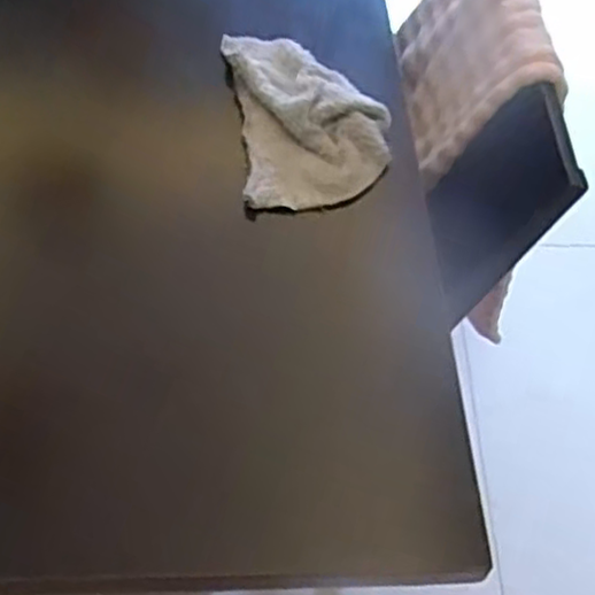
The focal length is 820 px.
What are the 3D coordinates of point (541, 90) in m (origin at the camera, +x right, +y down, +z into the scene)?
(0.241, -0.205, 0.814)

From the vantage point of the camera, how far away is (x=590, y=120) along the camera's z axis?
6.321 feet

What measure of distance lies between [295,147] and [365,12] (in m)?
0.233

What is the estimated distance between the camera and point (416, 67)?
1036mm

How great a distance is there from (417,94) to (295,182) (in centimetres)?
35.5

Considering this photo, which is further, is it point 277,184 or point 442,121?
point 442,121

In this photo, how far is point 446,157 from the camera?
90.4 centimetres

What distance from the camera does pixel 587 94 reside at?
6.452 feet

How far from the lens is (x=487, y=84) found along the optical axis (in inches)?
34.19

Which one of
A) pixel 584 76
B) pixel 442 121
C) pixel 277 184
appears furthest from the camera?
pixel 584 76

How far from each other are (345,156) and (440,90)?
286mm

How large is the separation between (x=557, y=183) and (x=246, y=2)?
0.386m

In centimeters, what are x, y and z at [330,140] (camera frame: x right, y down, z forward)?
(2.9, -14.1, 74.1)

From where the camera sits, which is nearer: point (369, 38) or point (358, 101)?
point (358, 101)

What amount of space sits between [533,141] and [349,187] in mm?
205

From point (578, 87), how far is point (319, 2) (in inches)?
50.29

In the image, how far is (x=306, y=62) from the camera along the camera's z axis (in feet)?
2.647

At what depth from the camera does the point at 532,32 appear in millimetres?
860

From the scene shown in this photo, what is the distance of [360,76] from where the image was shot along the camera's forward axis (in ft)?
2.756

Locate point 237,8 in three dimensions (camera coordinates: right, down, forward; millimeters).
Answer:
(-65, -310, 888)

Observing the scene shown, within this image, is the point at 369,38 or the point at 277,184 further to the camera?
the point at 369,38

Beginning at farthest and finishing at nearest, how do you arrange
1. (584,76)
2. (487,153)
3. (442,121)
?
(584,76), (442,121), (487,153)

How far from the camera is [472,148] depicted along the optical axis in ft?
2.856
